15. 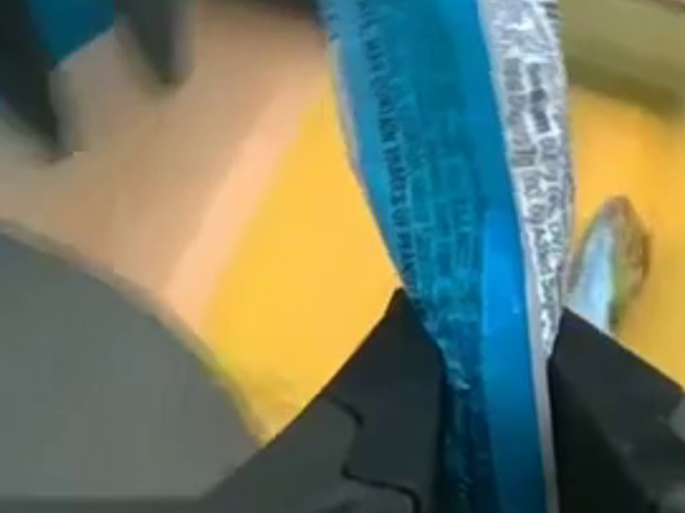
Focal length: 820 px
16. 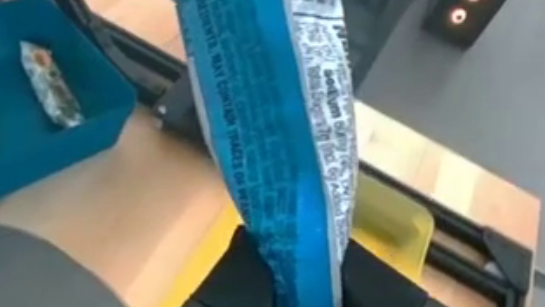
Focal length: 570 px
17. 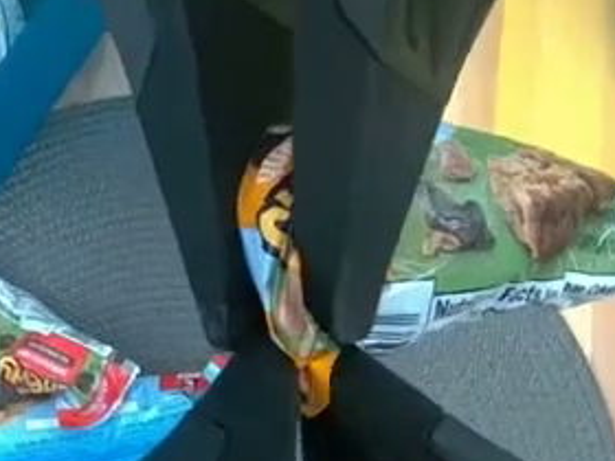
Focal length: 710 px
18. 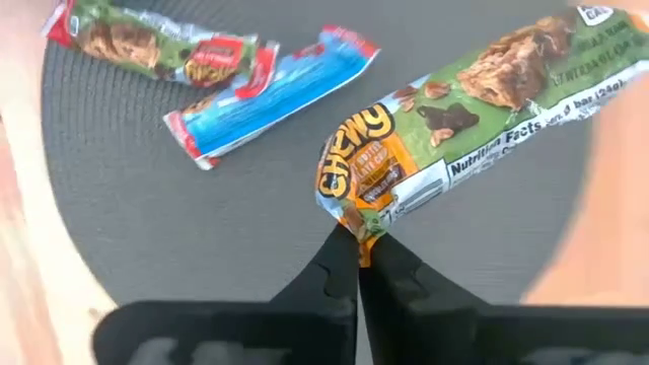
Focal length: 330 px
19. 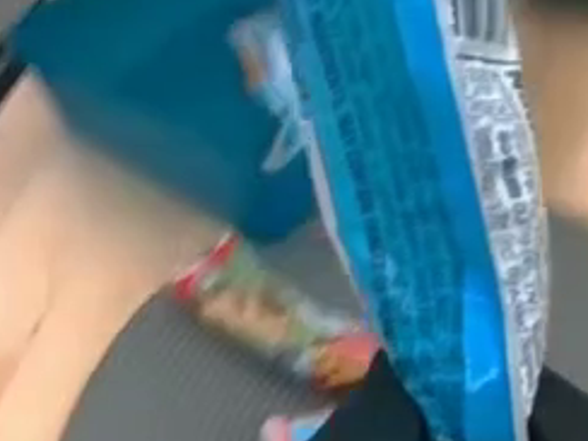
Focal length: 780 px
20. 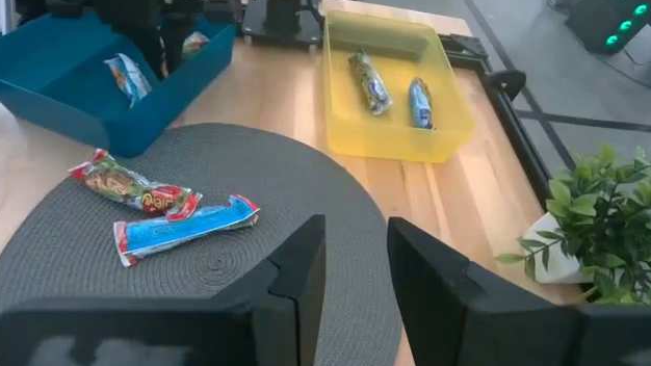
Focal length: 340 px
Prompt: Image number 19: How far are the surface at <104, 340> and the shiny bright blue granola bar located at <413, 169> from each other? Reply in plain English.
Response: As the crow flies, the surface at <104, 340> to the shiny bright blue granola bar located at <413, 169> is 33.6 centimeters.

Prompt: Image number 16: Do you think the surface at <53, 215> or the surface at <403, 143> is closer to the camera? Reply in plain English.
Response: Comparing the surface at <53, 215> with the surface at <403, 143>, the nearer to the camera is the surface at <53, 215>.

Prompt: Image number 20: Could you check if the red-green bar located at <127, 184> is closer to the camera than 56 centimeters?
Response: yep

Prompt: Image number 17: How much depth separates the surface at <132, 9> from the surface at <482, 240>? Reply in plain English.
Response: The difference in camera distance, the surface at <482, 240> minus the surface at <132, 9>, is 2.1 centimeters.

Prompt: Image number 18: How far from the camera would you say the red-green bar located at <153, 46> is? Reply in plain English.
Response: Relative to the camera, the red-green bar located at <153, 46> sits at a depth of 18.6 centimeters.

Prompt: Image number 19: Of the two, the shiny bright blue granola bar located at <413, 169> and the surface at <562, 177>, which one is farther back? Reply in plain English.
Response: Looking at the shiny bright blue granola bar located at <413, 169> and the surface at <562, 177>, the one further back is the surface at <562, 177>.

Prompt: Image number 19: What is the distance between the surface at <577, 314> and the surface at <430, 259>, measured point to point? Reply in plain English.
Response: The vector from the surface at <577, 314> to the surface at <430, 259> has a length of 34.1 centimeters.

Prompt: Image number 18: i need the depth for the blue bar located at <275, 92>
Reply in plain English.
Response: Measured from the camera, the blue bar located at <275, 92> is 19.6 centimeters away.

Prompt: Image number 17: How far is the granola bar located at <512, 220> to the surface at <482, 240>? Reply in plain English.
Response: The granola bar located at <512, 220> and the surface at <482, 240> are 0.7 centimeters apart.

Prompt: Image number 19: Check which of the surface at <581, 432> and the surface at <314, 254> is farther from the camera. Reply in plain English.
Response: Between the surface at <581, 432> and the surface at <314, 254>, the greater distance from the camera belongs to the surface at <314, 254>.

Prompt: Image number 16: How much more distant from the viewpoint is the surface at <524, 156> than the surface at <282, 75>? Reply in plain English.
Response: The depth gap between the surface at <282, 75> and the farther surface at <524, 156> is 211.0 centimeters.

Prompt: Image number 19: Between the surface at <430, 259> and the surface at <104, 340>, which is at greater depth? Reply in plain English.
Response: Comparing the surface at <430, 259> with the surface at <104, 340>, the object at greater depth is the surface at <104, 340>.

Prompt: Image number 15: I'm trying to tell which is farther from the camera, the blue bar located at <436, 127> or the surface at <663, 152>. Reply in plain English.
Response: Between the blue bar located at <436, 127> and the surface at <663, 152>, the greater distance from the camera belongs to the surface at <663, 152>.

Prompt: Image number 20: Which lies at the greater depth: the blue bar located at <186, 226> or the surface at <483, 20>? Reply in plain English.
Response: From the camera's viewpoint, the farther of the blue bar located at <186, 226> and the surface at <483, 20> is the surface at <483, 20>.

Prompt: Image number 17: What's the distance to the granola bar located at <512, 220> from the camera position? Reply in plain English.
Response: The distance from the camera to the granola bar located at <512, 220> comes out to 11.7 centimeters.

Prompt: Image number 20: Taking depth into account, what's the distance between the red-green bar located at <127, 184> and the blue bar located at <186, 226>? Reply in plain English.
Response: The red-green bar located at <127, 184> and the blue bar located at <186, 226> are 7.5 centimeters apart.

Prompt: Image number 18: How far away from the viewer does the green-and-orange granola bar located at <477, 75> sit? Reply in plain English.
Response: The distance between the lens and the green-and-orange granola bar located at <477, 75> is 9.0 centimeters.

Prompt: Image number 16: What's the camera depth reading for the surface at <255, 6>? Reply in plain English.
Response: Measured from the camera, the surface at <255, 6> is 8.7 centimeters away.

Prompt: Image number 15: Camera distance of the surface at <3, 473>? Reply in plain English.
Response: The distance from the camera to the surface at <3, 473> is 34.3 centimeters.

